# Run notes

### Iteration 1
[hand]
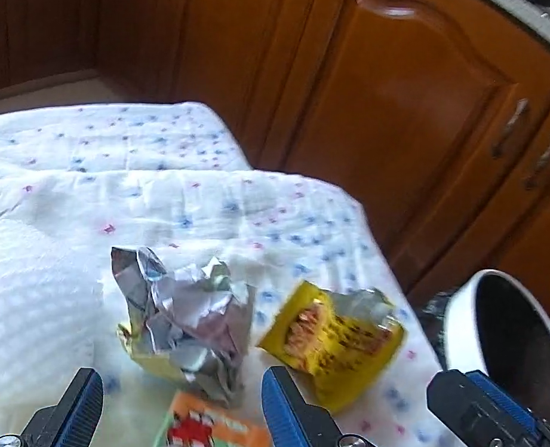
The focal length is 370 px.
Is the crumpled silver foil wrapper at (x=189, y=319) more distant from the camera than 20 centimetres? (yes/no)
No.

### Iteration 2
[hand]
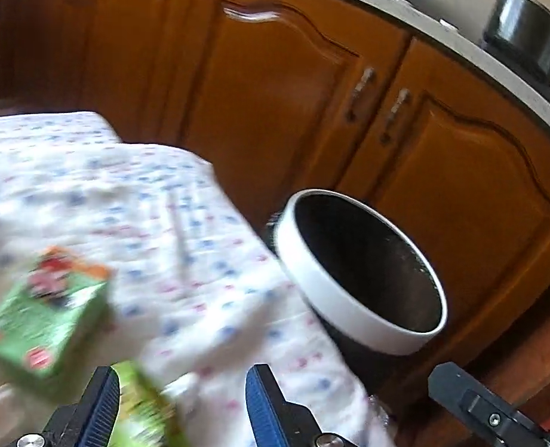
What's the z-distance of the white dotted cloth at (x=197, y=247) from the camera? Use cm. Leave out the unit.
29.8

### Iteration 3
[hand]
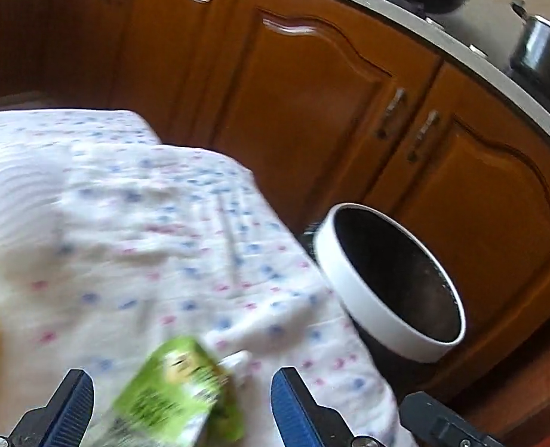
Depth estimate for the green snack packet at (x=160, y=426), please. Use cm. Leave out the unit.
15.4

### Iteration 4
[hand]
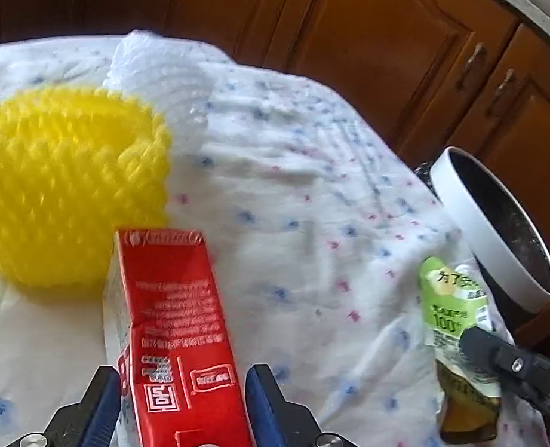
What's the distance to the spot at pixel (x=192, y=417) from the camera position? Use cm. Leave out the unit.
8.4
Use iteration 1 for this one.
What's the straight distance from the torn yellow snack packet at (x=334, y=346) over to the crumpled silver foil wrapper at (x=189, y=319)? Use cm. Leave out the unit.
7.3
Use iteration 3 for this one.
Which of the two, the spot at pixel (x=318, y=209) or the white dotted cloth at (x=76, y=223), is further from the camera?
spot at pixel (x=318, y=209)
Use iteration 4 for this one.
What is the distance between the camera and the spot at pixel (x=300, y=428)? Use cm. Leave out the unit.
8.2
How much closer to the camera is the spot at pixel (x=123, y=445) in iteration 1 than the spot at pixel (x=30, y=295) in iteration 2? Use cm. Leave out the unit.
3.4
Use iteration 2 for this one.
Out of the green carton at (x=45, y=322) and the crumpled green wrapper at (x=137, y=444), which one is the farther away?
green carton
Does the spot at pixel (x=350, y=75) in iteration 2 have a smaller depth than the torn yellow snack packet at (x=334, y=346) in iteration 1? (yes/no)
No.
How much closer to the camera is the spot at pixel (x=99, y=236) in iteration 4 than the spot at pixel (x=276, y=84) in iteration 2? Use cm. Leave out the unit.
58.0
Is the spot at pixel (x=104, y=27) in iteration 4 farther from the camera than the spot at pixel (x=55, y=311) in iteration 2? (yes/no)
Yes.
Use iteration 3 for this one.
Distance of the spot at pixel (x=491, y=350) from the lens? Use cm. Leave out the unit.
64.1
